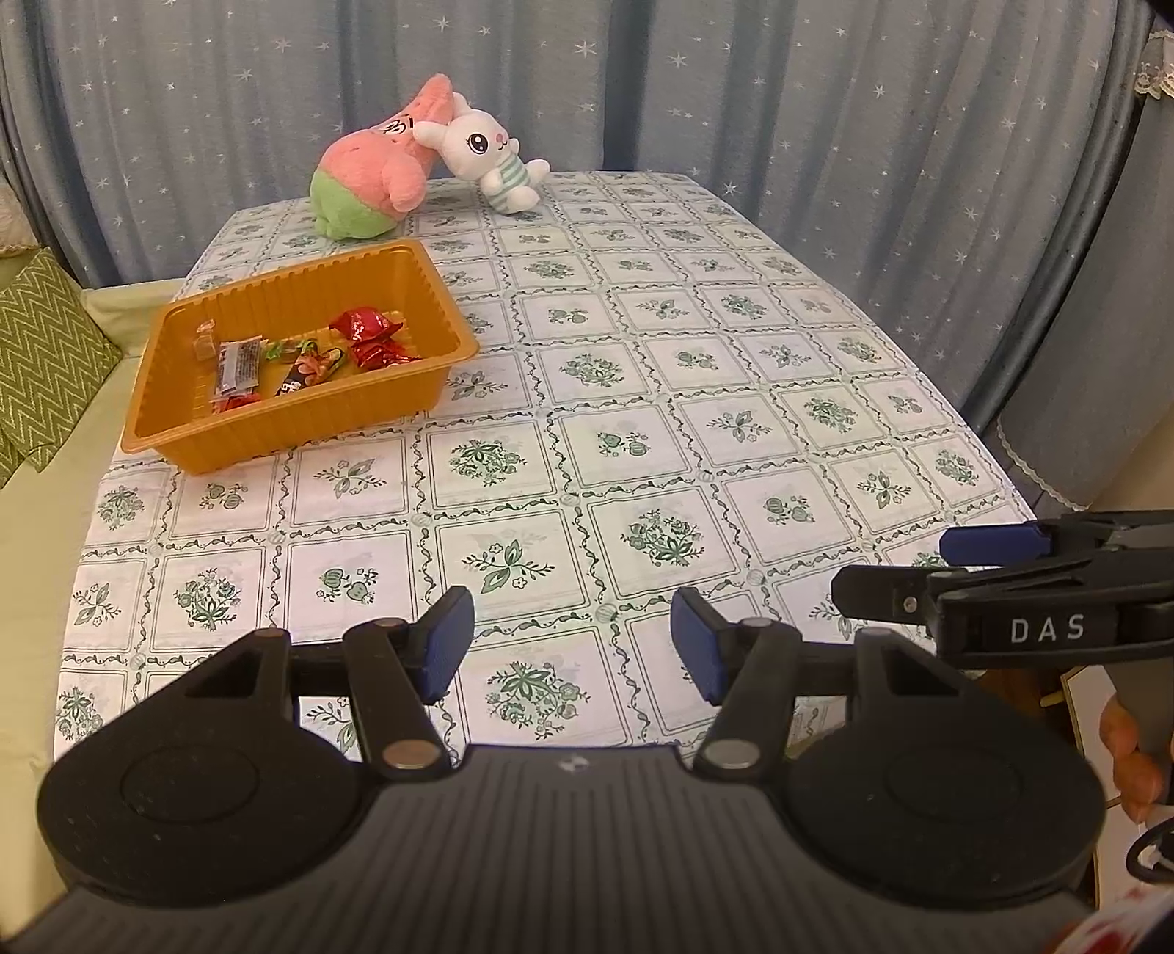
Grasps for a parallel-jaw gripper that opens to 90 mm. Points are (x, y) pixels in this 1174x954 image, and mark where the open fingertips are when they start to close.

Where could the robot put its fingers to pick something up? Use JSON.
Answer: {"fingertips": [[203, 393], [282, 379]]}

